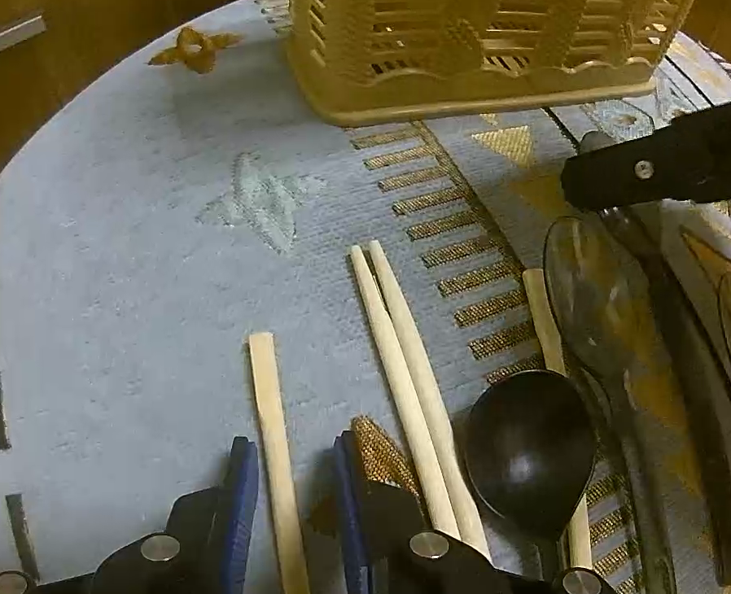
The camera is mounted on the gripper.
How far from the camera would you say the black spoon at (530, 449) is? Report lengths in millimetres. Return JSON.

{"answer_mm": 117}

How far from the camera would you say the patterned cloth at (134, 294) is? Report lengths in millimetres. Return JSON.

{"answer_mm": 143}

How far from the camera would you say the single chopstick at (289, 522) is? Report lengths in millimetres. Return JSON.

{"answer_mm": 117}

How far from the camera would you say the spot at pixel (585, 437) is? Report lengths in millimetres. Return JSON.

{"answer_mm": 120}

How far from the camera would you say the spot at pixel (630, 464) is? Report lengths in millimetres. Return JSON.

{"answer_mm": 131}

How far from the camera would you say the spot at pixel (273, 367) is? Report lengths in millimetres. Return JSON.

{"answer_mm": 135}

